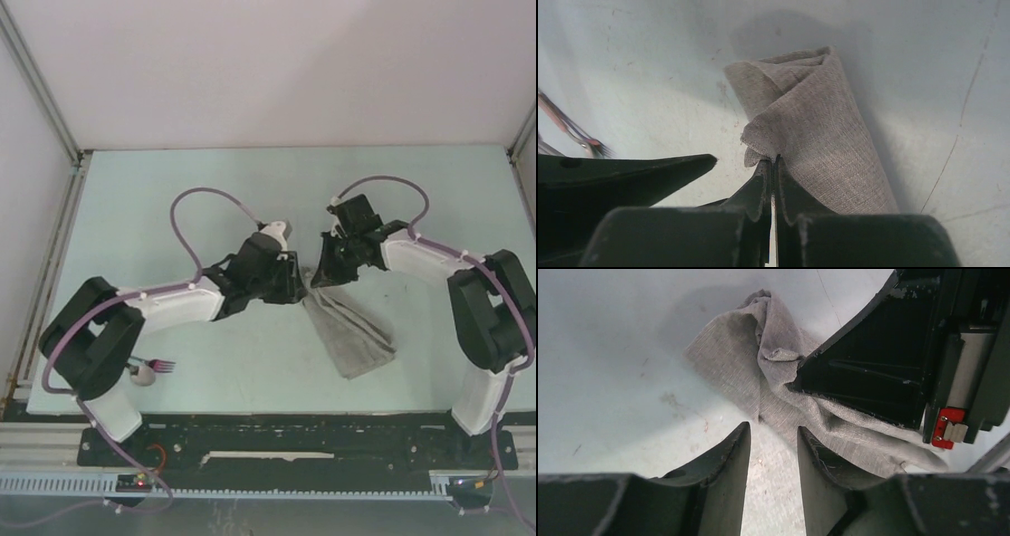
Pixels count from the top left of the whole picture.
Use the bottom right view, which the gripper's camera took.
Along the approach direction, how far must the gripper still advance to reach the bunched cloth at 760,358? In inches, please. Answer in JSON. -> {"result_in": 1.6}
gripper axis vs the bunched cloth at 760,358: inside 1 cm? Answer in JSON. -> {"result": false}
